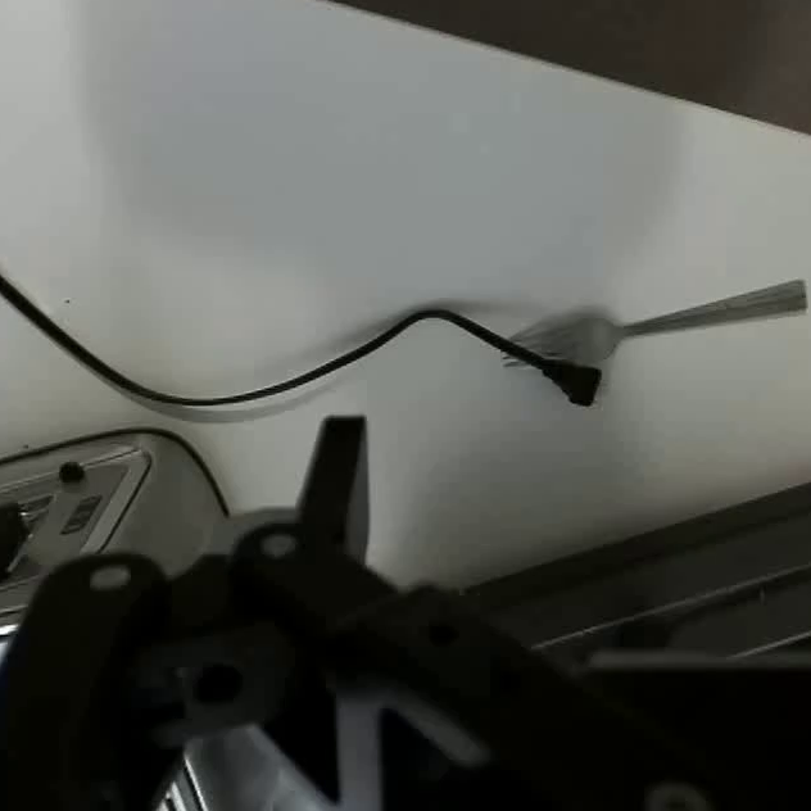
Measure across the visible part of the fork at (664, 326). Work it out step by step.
Real size: about 18.9 cm
Edges: (524, 347), (806, 306)
Size in pixels = sqrt((806 - 524)^2 + (347 - 306)^2) = 285 px
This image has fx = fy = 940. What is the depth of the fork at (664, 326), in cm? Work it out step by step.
Distance = focal length * real size / size in pixels = 940 * 18.9 / 285 = 62.3 cm
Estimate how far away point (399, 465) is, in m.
0.615
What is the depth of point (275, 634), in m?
0.106
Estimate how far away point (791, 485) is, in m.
0.654
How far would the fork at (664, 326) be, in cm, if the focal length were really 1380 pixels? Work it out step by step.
Distance = focal length * real size / size in pixels = 1380 * 18.9 / 285 = 91.5 cm
